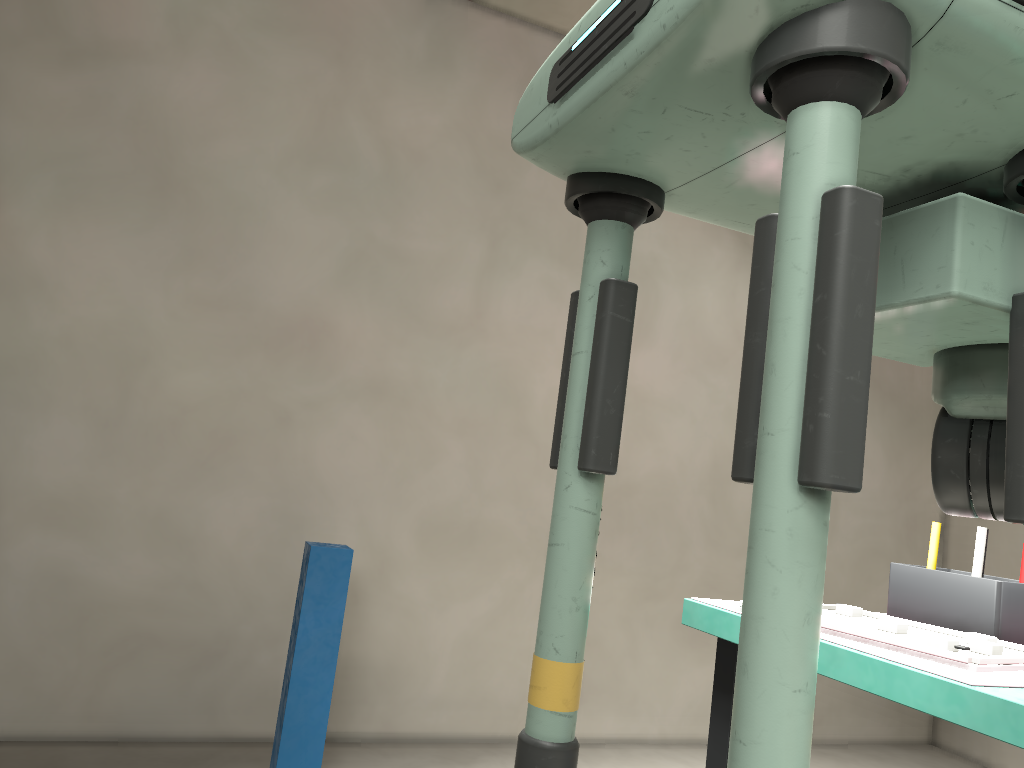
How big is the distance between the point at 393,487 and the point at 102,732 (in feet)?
3.729

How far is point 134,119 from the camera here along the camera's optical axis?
8.392 ft

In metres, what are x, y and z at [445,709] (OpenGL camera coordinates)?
(-0.233, -1.141, -2.801)

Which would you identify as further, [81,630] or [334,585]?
[81,630]

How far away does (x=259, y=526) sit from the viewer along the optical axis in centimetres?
261.3

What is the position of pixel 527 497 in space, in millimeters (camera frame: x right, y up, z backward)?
(58, -422, -2972)

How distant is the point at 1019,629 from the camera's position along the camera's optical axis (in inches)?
54.79

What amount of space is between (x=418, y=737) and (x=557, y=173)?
2.489 meters

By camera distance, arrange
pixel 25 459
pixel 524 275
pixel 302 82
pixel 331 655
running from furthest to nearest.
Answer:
pixel 524 275 > pixel 302 82 > pixel 25 459 > pixel 331 655

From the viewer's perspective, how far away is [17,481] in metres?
2.369

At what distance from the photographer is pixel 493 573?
2.902 metres

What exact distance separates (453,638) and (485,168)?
5.654 feet

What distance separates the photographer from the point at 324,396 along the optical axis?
272.1 cm

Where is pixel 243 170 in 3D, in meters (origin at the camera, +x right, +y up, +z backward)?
(-0.898, 0.714, -2.673)

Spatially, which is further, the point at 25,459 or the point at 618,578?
the point at 618,578

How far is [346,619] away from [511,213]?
1580 millimetres

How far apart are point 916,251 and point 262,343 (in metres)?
2.341

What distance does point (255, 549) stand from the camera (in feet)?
8.543

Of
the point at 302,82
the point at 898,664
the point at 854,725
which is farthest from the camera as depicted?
the point at 854,725

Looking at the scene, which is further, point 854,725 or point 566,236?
point 854,725

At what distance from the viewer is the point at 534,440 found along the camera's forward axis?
2999mm

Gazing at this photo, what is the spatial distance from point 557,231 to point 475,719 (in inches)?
71.96

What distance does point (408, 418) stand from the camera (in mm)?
2824
